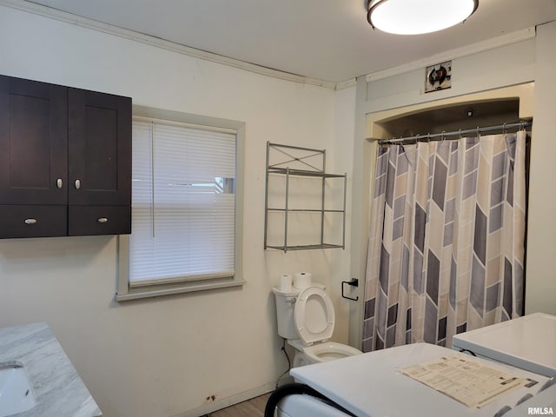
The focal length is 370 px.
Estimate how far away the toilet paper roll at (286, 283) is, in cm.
283.8
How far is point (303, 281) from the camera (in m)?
2.916
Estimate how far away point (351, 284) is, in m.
3.121
